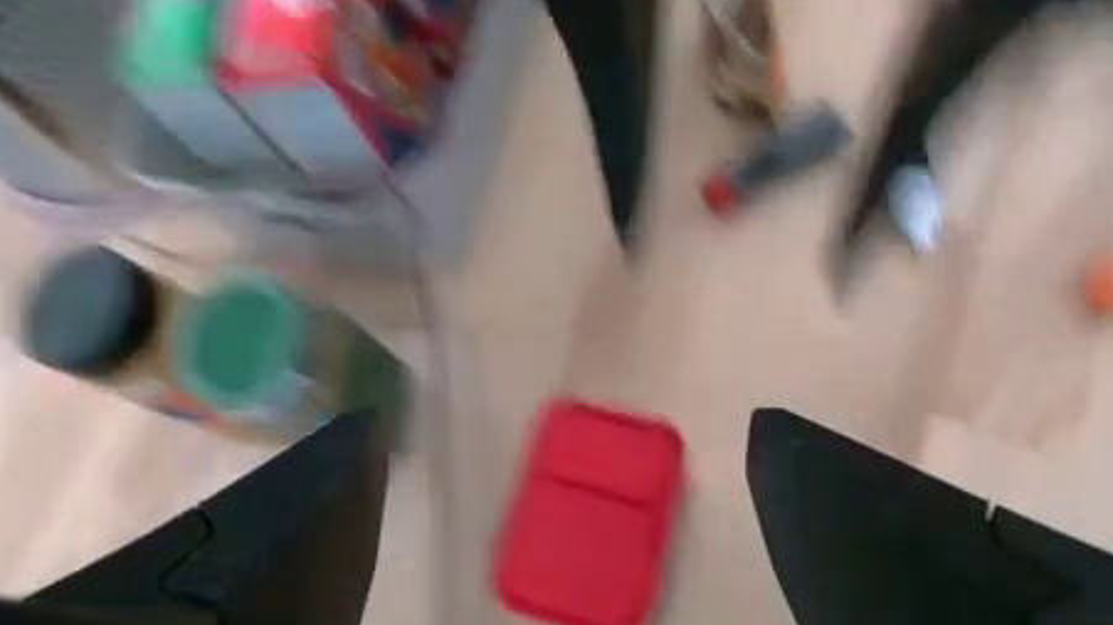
required jaw opening for the lid at column 90, row 314: 4.2 cm
lens-to-lid at column 90, row 314 distance: 26.1 cm
